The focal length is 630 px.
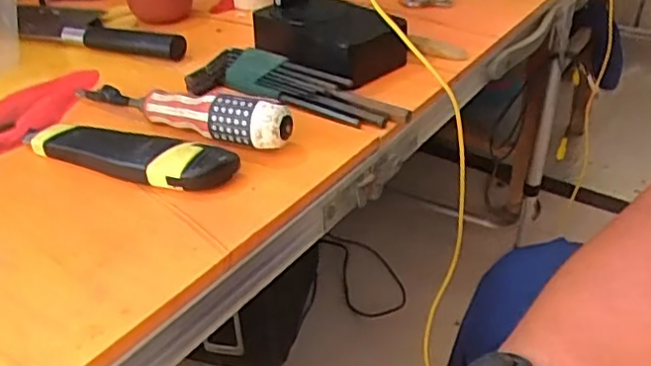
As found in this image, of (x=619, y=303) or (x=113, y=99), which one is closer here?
(x=619, y=303)

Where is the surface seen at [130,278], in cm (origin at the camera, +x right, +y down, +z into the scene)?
(-9.7, 4.7, 31.2)

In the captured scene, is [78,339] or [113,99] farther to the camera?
[113,99]

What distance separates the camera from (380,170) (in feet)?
1.449

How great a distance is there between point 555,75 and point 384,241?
377 mm

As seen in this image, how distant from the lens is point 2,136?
17.19 inches

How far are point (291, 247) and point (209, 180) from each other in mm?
66

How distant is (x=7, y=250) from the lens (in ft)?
1.084

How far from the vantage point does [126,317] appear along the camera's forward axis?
29.3cm

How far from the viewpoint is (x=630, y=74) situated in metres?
1.594

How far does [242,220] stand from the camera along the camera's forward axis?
35.4cm

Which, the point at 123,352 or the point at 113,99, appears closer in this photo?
the point at 123,352

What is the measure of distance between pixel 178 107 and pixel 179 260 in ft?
0.446

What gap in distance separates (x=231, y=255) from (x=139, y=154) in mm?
96

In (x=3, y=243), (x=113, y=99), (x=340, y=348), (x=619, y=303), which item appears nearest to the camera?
(x=619, y=303)

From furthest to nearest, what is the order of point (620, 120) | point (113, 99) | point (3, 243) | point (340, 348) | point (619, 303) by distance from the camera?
point (620, 120) → point (340, 348) → point (113, 99) → point (3, 243) → point (619, 303)

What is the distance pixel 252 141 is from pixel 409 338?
69.4 centimetres

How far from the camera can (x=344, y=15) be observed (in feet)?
1.689

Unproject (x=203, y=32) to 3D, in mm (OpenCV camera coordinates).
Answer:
(-115, -142, 590)

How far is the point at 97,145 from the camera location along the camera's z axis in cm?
39.1

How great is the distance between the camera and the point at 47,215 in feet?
1.180

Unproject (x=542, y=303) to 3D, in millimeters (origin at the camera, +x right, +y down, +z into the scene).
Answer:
(98, 54, 282)

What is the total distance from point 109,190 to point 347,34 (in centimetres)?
22.9
